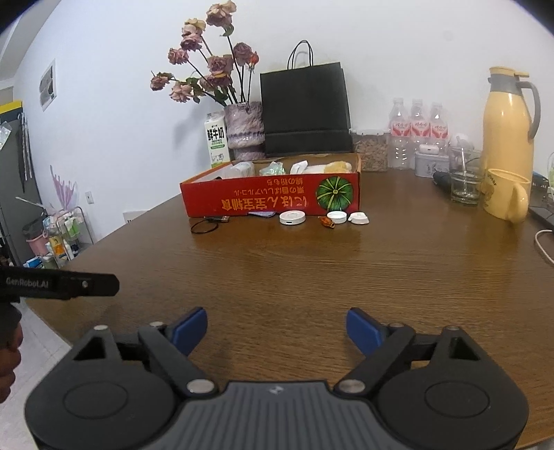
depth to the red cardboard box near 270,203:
16.8 in
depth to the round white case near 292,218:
15.5 in
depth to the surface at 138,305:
10.1 in
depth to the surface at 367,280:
9.8 in
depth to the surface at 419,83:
22.6 in
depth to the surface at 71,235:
52.4 in
